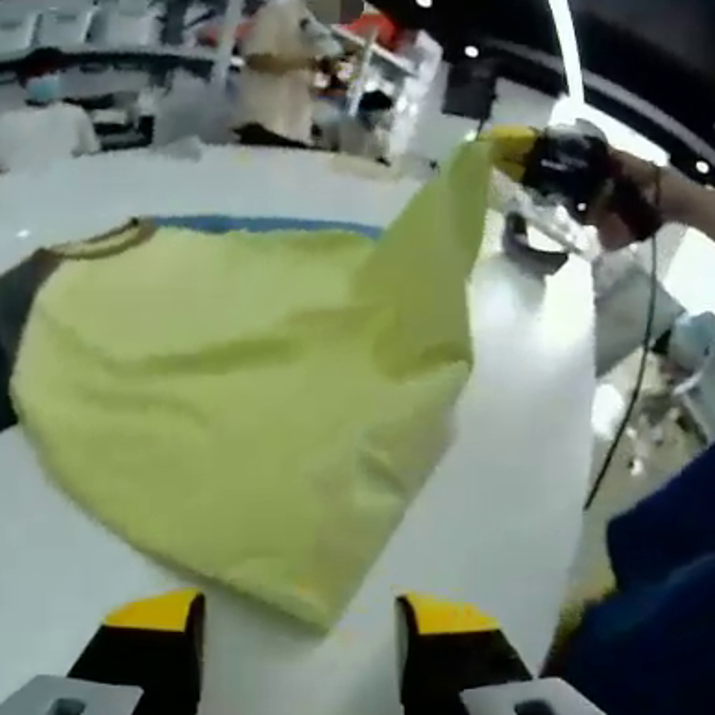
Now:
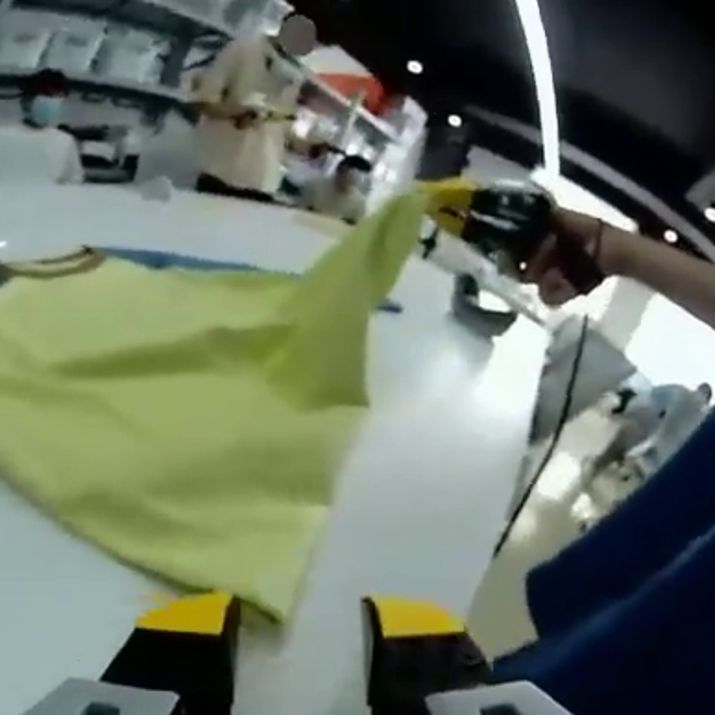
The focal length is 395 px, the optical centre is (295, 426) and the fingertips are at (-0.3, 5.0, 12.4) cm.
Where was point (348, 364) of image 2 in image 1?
[442, 324]
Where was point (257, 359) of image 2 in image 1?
[338, 322]
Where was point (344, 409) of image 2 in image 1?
[445, 366]
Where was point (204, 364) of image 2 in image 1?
[282, 336]
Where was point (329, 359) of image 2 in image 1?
[421, 316]
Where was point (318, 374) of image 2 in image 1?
[410, 332]
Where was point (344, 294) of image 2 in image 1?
[433, 251]
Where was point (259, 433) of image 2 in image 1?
[351, 402]
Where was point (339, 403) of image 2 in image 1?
[438, 361]
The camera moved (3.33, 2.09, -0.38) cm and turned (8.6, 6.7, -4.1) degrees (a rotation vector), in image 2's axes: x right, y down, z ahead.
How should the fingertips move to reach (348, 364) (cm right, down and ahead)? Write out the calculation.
Same point in image 1: (442, 324)
Lens distortion: too large to triangulate
Estimated depth ≈ 27.6 cm
Right of the camera = (x - centre x) · depth / focal length = (348 - 295) · 27.6 / 395 = 3.7 cm
Down from the camera = (y - centre y) · depth / focal length = (364 - 426) · 27.6 / 395 = -4.3 cm
Offset = (right, down, depth) - fingertips = (3.7, -4.3, 27.6) - (-0.3, 5.0, 12.4) = (4.0, -9.3, 15.2) cm
Is that point where the fingertips would close? no
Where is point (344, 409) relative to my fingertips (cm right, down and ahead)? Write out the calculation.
Same point in image 1: (445, 366)
Lens distortion: too large to triangulate
Estimated depth ≈ 28.4 cm
Right of the camera = (x - centre x) · depth / focal length = (344 - 295) · 28.4 / 395 = 3.5 cm
Down from the camera = (y - centre y) · depth / focal length = (409 - 426) · 28.4 / 395 = -1.2 cm
Offset = (right, down, depth) - fingertips = (3.5, -1.2, 28.4) - (-0.3, 5.0, 12.4) = (3.8, -6.2, 16.0) cm
Is that point where the fingertips would close? no
